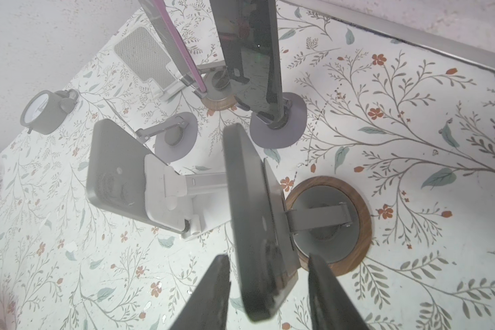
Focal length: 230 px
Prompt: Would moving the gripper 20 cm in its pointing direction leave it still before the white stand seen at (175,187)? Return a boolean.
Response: false

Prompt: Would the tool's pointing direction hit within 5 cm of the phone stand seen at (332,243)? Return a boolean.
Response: false

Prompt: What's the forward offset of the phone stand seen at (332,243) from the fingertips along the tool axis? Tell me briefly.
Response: 9.3 cm in the pointing direction.

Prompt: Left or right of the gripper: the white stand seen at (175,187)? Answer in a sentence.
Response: For the white stand seen at (175,187), it's left.

